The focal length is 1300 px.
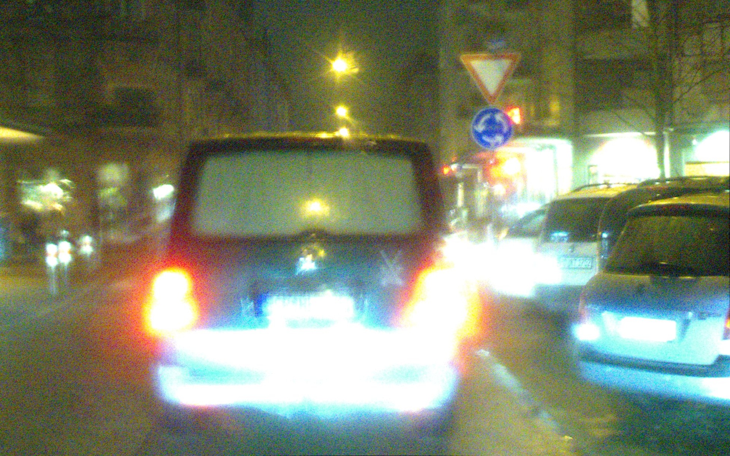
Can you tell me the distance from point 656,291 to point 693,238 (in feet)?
1.31

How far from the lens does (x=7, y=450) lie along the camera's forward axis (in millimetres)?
8038

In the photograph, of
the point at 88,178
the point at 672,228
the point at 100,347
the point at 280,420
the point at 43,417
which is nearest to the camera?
the point at 280,420

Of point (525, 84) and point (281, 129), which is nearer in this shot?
point (281, 129)

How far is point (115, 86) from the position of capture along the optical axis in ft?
171

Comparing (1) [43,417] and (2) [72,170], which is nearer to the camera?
(1) [43,417]

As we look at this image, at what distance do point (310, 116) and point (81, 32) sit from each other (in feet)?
152

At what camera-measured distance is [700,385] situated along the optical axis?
7.85 meters

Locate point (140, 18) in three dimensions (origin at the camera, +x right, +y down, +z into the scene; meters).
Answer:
(-8.94, -8.22, 52.48)

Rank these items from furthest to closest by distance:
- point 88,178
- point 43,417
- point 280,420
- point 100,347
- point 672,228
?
1. point 88,178
2. point 100,347
3. point 43,417
4. point 672,228
5. point 280,420

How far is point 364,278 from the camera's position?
295 inches

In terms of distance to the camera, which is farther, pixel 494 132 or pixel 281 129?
pixel 494 132

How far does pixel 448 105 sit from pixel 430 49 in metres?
0.82

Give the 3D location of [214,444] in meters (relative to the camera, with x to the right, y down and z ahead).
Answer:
(-0.85, 1.26, 7.48)

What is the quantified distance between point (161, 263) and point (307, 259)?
0.87 metres

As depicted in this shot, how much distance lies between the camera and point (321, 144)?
7.59 metres

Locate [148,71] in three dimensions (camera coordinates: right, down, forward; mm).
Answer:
(-8715, -6152, 53073)

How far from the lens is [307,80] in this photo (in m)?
7.38

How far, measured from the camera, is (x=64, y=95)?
52.1m

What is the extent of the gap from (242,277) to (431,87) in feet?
37.0

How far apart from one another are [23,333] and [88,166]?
37.6 metres

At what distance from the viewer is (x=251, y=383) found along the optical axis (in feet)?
24.3

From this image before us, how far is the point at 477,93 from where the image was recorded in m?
18.4
